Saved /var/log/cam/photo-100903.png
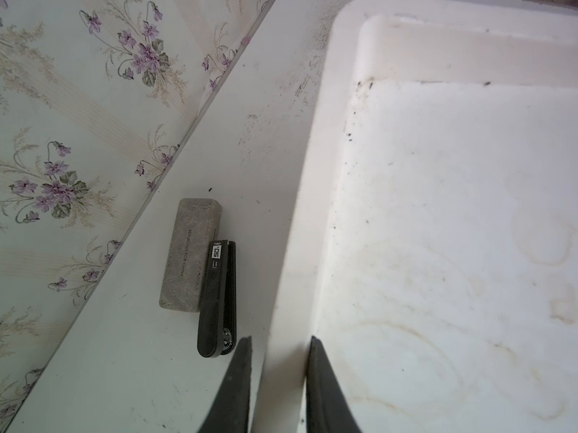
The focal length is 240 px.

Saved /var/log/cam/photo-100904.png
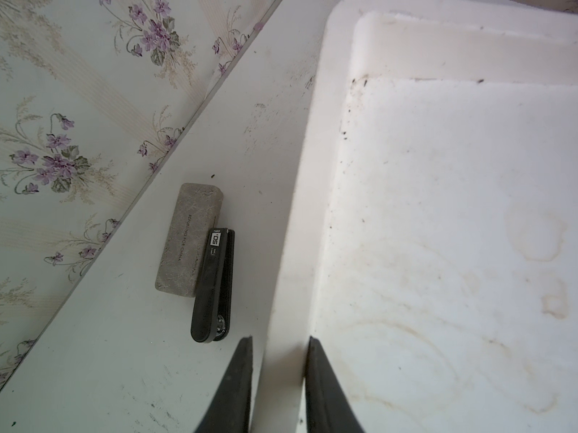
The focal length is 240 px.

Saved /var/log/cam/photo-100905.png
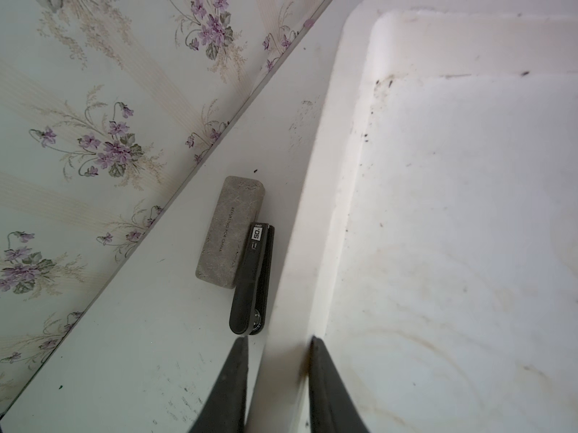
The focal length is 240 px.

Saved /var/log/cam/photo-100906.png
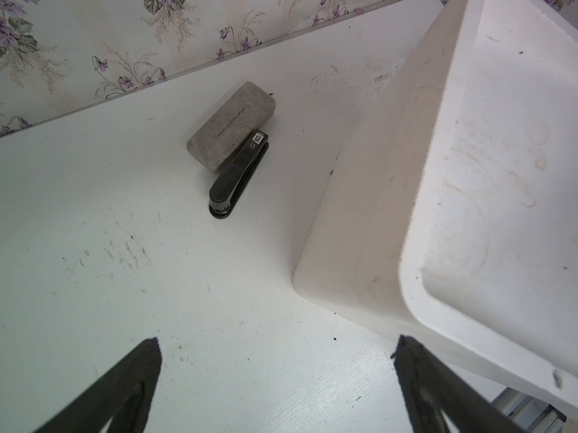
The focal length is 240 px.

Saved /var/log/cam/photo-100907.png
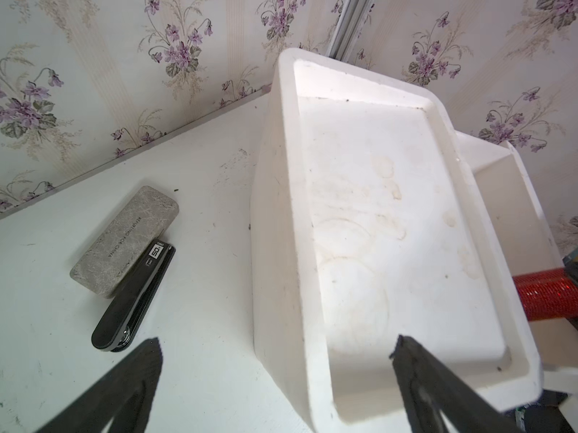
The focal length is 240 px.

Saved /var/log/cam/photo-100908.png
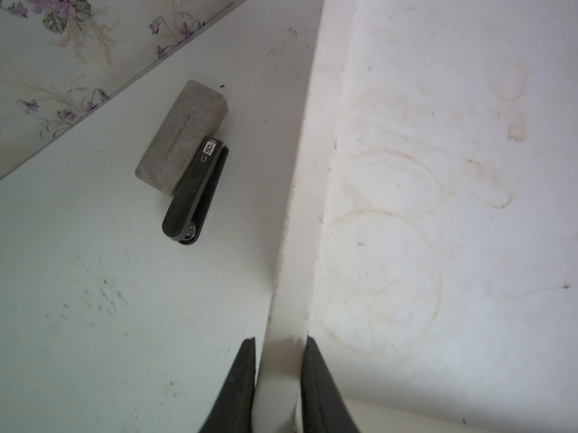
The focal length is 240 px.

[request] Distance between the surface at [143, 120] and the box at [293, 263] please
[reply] About 41.4 centimetres.
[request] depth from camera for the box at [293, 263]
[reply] About 8.6 centimetres.
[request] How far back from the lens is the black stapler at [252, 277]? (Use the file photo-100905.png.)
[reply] About 32.9 centimetres.
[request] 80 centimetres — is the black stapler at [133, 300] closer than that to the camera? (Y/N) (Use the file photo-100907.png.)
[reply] Y.
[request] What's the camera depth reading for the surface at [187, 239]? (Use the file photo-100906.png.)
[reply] About 37.5 centimetres.
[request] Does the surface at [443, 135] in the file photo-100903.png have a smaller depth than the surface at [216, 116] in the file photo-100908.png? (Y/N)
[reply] Y.
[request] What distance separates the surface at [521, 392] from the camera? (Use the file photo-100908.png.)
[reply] About 12.2 centimetres.
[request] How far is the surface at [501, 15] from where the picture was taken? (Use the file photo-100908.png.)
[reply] About 14.0 centimetres.
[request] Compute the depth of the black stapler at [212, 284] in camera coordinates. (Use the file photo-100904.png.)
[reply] About 32.6 centimetres.
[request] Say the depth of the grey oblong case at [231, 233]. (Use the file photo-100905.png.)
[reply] About 36.9 centimetres.
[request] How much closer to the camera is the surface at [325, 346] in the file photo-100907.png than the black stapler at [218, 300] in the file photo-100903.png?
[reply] 18.6 centimetres.
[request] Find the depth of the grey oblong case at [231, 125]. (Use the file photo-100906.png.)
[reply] About 39.6 centimetres.
